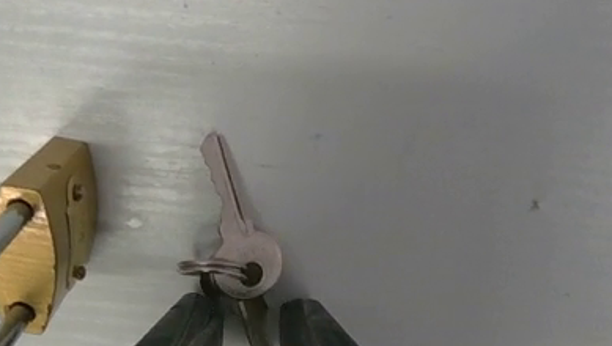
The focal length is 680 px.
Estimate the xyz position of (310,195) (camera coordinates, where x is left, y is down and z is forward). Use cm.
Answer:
(-0.1, 0.5, 13.8)

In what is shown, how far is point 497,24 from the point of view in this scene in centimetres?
12.5

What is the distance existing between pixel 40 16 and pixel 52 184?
33 millimetres

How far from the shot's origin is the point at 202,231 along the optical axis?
0.142 m

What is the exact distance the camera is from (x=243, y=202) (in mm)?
139

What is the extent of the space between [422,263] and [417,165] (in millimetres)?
22

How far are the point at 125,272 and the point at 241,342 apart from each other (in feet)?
0.101

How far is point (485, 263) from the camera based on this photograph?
143 millimetres

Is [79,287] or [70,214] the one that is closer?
[70,214]

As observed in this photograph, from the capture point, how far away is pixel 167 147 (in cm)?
13.5

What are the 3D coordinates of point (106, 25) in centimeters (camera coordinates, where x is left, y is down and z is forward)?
(3.7, -2.7, 12.7)

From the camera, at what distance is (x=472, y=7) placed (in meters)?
0.124

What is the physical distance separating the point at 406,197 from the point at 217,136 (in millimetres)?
40

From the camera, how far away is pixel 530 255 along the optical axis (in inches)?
5.59

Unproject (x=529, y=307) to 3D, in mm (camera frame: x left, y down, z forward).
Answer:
(-48, 29, 146)

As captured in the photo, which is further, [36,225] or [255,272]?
[255,272]

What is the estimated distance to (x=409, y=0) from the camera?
0.124m

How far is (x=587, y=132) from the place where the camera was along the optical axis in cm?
13.2

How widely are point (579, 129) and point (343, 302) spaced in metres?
0.058
